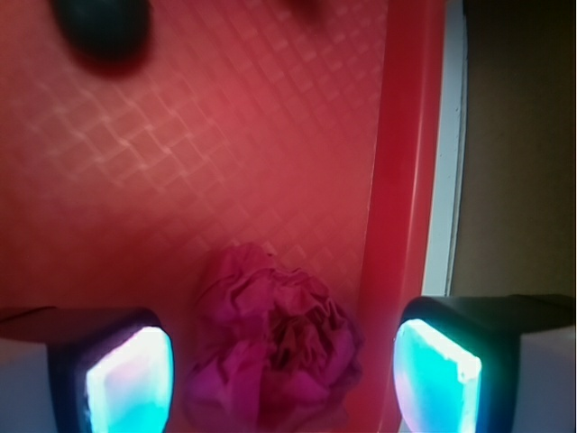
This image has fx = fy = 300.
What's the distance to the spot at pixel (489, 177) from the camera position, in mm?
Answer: 143mm.
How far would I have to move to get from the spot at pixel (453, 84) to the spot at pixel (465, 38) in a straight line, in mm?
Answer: 33mm.
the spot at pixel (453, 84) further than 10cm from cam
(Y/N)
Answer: Y.
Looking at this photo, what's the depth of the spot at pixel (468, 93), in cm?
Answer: 15.3cm.
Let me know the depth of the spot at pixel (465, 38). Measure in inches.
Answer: 6.0in.
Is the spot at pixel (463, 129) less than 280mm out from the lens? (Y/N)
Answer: Y.
